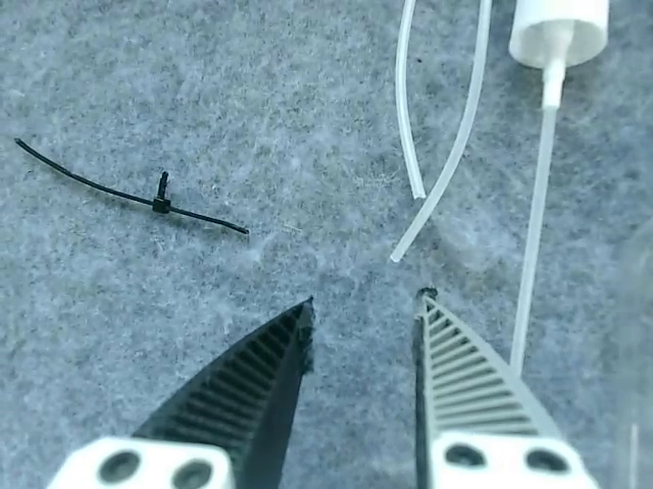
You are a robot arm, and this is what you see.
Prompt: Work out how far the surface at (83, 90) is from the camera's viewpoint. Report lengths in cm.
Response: 17.8 cm.

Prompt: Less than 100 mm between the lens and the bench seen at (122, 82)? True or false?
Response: False.

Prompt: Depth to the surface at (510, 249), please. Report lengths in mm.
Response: 129 mm.

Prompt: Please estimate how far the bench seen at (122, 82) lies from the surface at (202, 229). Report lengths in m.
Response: 0.067 m.

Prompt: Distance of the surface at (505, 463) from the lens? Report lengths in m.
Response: 0.071 m.

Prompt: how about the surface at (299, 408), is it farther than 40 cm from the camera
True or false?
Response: False.

